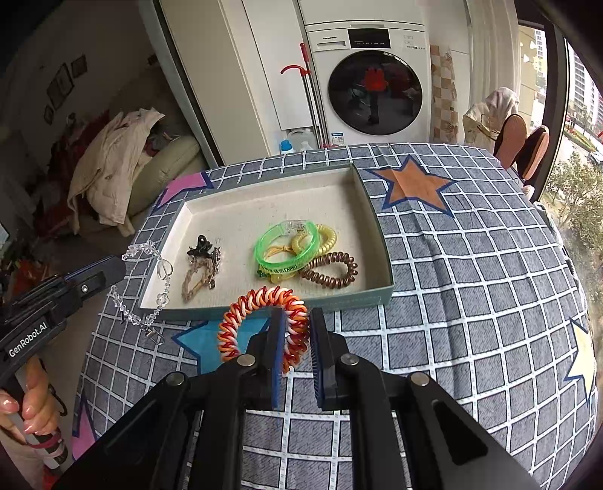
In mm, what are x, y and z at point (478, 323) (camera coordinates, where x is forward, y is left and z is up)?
(172, -183, -66)

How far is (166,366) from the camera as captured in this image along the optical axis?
0.713 ft

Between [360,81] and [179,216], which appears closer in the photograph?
[179,216]

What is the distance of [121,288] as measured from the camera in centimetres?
32.1

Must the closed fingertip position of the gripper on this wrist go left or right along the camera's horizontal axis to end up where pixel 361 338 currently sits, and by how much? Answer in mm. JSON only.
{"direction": "right", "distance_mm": 60}

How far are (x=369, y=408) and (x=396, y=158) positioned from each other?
41.4 cm

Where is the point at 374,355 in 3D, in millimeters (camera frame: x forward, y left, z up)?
(187, -71, -88)

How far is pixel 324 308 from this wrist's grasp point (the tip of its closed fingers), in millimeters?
88

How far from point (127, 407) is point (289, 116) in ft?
4.570

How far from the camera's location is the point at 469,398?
5.22 inches

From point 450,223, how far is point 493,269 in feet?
0.279

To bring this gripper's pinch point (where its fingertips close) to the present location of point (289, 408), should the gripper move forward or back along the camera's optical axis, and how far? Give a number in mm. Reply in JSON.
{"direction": "forward", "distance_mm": 44}

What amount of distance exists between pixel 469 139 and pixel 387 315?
999 mm

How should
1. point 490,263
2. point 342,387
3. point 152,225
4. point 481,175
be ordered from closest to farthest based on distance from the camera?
1. point 342,387
2. point 490,263
3. point 481,175
4. point 152,225

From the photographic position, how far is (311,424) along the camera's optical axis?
16.0 cm

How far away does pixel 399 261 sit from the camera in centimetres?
24.0

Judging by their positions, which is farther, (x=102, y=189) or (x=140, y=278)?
(x=102, y=189)

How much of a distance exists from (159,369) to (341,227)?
285mm

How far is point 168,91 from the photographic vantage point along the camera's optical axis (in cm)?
89.4

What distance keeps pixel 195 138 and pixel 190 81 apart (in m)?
0.330

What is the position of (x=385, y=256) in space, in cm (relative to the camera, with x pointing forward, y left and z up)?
(21.6, -8.9, 0.1)

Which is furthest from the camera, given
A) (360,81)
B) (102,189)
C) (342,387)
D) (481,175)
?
(360,81)

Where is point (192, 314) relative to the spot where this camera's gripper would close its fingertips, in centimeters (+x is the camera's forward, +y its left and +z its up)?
(9.9, 11.3, -2.5)

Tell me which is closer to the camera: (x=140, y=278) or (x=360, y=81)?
(x=140, y=278)

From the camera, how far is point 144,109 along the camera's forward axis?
92.2 cm

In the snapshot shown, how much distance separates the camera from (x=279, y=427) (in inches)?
6.43

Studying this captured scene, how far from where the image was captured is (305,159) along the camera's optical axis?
0.411 metres
